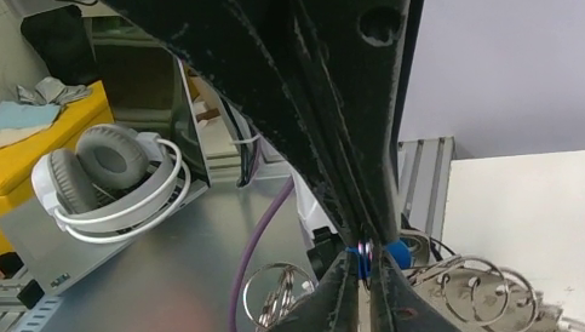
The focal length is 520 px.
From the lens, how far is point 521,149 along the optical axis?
0.69m

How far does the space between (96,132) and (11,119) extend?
209.0 cm

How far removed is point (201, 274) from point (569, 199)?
1.394 feet

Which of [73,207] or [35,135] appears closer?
[73,207]

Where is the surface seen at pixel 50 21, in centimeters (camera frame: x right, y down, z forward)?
(-115.9, -69.7, 277.3)

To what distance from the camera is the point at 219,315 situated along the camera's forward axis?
562 mm

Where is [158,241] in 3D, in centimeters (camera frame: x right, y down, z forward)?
(-17.3, 10.0, 71.3)

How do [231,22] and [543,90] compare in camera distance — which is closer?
[231,22]

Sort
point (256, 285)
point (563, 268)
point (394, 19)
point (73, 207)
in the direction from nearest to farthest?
point (394, 19) < point (563, 268) < point (256, 285) < point (73, 207)

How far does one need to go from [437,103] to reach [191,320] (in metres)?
0.41

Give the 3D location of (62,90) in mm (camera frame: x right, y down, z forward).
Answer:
(-1124, -369, 2803)

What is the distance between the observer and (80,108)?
261.0cm

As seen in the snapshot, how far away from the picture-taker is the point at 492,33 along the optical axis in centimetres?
62.1

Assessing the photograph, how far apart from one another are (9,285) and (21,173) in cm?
173.3

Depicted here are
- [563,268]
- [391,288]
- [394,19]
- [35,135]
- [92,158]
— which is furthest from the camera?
[35,135]

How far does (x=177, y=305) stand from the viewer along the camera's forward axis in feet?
1.96

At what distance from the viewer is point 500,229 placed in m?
0.52

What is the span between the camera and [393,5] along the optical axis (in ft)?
0.27

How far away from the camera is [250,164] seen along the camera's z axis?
771 millimetres

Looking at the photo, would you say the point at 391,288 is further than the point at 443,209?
No

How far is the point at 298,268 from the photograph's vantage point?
565 millimetres

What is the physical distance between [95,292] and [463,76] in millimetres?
535

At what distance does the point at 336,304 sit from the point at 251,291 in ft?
1.61
